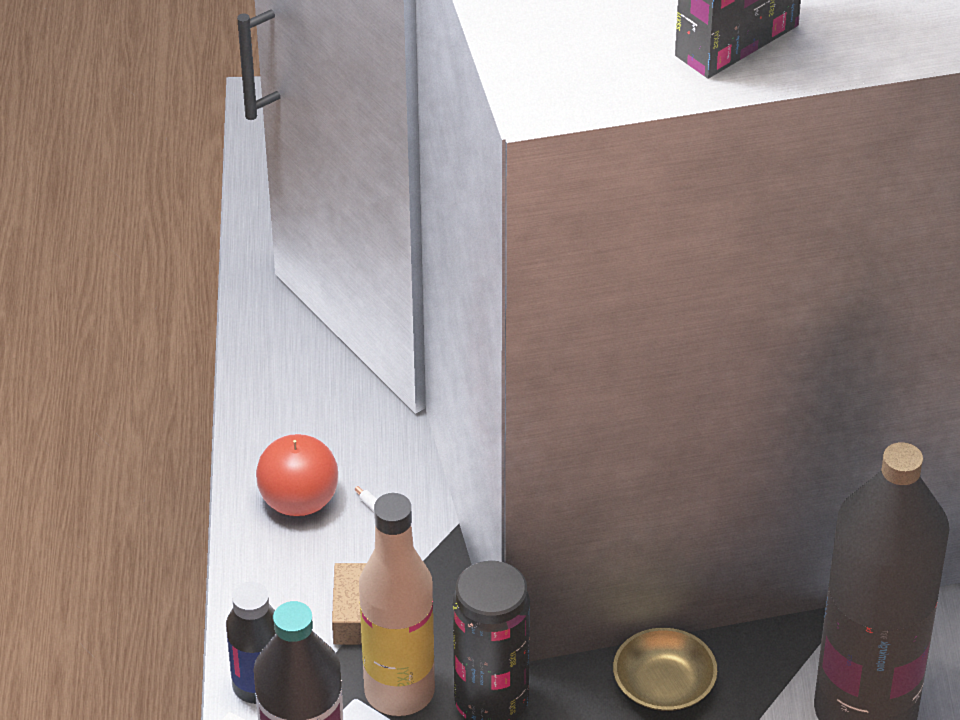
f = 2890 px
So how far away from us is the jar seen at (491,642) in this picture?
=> about 234 cm
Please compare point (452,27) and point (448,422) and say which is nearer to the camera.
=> point (452,27)
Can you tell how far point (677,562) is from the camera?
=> about 243 cm
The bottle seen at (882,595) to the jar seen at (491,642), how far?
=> about 32 cm
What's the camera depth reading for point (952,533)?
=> about 248 cm
